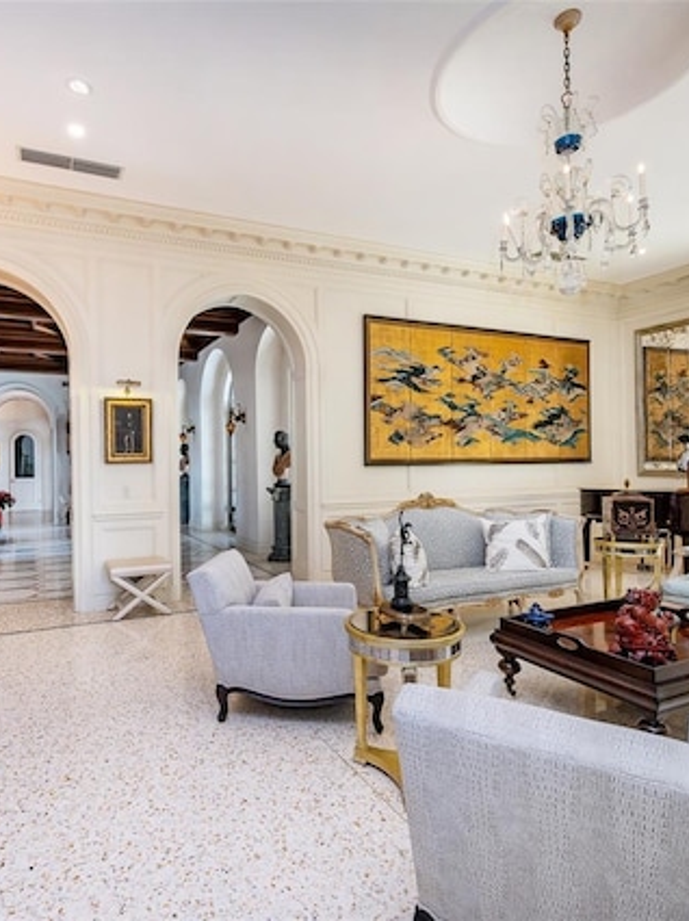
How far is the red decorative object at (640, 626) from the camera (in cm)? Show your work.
Opposite edges: (645, 588), (645, 662)
Actual size ≈ 34.3 cm
Apparent size = 662 - 588 = 74 px
Focal length ≈ 590 px
Distance = focal length * actual size / apparent size = 590 * 34.3 / 74 = 273.5 cm
